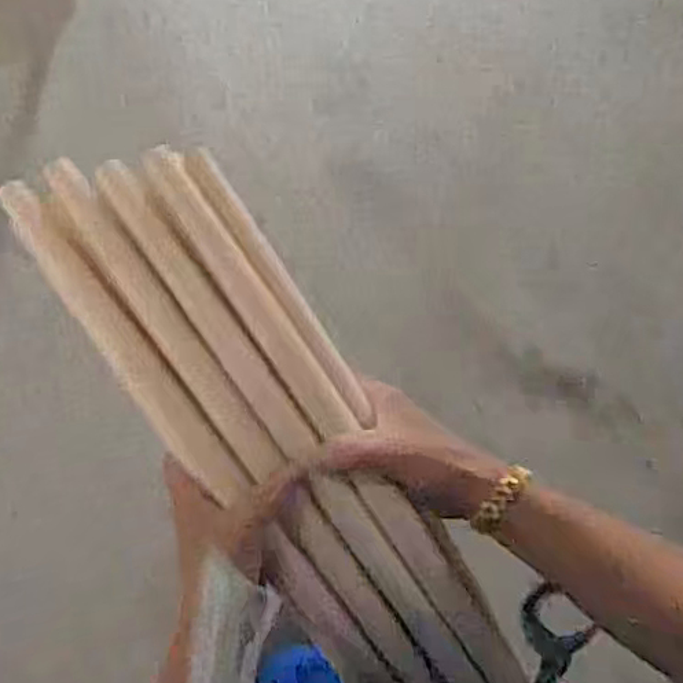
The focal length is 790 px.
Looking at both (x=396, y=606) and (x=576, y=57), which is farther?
(x=576, y=57)

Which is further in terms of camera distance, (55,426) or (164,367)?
(55,426)

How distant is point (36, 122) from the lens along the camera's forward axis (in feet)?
5.771

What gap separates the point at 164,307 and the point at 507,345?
1213 millimetres

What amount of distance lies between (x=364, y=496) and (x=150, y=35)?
1.643 metres

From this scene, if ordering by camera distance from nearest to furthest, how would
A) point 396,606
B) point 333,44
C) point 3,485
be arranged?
1. point 396,606
2. point 3,485
3. point 333,44

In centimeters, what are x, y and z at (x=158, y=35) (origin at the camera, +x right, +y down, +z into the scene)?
(-42.8, -71.7, 185.1)

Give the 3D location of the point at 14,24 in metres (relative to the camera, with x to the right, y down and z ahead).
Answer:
(-0.765, -0.743, 1.853)

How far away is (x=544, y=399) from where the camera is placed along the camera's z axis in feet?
5.192

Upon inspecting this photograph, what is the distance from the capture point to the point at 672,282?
1.633m

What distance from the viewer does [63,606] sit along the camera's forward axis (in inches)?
62.77

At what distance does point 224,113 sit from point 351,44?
1.072 feet

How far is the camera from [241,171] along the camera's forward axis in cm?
183.0

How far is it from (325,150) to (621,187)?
2.140ft

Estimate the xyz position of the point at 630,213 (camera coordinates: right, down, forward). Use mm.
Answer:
(607, -269, 1654)

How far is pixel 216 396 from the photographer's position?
50.9cm

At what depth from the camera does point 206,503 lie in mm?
510

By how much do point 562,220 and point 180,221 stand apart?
4.202ft

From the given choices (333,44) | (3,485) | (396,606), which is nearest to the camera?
(396,606)

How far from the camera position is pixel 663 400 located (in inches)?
58.50

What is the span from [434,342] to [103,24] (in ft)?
3.518

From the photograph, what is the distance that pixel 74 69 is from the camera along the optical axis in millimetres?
1809
